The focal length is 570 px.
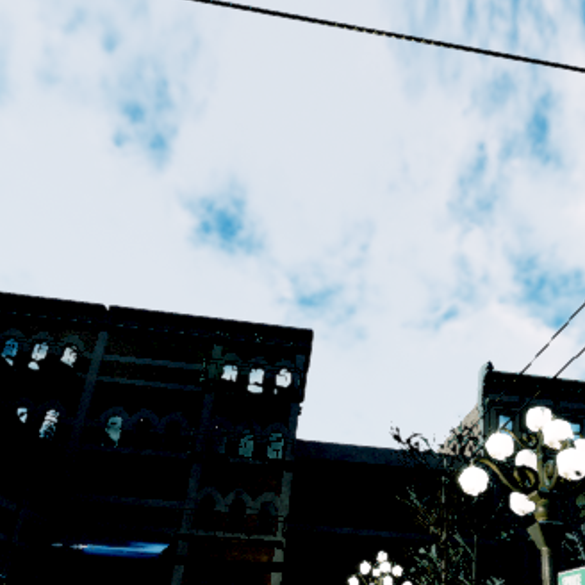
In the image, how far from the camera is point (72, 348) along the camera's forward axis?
1979 cm

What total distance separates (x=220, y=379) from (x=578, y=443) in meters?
17.1

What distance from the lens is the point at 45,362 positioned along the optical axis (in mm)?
19383

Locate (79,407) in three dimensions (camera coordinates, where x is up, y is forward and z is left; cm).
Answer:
(-410, 1985, 705)

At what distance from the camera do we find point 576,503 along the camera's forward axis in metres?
21.7

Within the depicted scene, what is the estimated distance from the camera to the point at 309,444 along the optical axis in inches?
852

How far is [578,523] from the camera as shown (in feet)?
69.7

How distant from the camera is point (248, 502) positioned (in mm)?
18230

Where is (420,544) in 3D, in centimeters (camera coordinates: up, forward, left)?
(-960, 1974, -478)

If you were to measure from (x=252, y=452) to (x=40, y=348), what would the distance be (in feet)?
28.8

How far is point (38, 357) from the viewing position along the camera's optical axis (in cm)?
2121

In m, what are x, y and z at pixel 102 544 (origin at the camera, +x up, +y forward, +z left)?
(-7.33, 16.03, 5.39)

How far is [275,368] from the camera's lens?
21040 mm

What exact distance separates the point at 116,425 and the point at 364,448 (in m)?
9.06

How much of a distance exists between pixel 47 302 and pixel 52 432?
5.49 m

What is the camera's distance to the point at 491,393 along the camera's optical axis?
24.4 m
